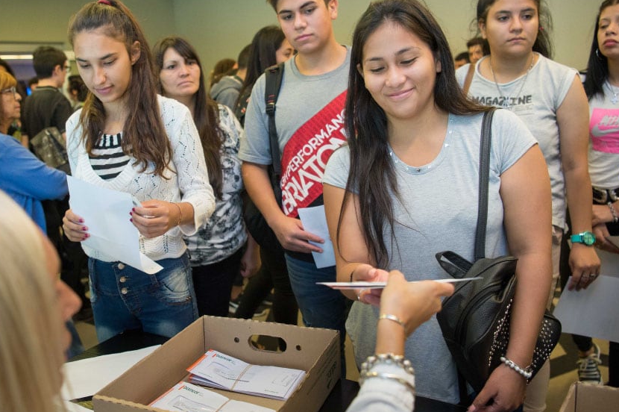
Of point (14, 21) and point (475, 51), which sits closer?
point (475, 51)

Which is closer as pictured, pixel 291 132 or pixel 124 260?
pixel 124 260

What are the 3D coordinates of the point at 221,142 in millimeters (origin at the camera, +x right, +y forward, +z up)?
(-370, 2194, 269)

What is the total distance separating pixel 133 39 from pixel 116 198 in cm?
56

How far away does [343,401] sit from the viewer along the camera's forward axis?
1113 millimetres

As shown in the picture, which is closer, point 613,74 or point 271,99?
point 271,99

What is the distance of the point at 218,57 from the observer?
875 cm

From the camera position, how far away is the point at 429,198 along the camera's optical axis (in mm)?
1195

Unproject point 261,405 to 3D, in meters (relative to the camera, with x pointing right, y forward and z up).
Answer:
(-0.10, 1.11, -0.42)

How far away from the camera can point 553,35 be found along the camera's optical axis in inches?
220

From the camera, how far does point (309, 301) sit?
182 cm

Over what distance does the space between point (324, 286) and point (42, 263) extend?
122 cm

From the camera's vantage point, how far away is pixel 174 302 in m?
1.53

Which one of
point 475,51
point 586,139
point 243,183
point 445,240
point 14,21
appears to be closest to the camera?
point 445,240

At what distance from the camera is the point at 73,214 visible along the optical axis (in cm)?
143

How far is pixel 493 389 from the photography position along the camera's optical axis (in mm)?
1106

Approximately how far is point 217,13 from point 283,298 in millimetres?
7208

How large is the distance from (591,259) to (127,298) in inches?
59.1

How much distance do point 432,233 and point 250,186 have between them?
94cm

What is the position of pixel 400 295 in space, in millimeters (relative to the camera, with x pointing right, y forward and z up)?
(140, 813, -139)

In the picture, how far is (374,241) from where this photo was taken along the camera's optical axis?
4.08 ft

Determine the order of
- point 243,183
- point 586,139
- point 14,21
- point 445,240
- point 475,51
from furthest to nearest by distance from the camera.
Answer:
point 14,21
point 475,51
point 243,183
point 586,139
point 445,240

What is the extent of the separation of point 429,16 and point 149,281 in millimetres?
1041
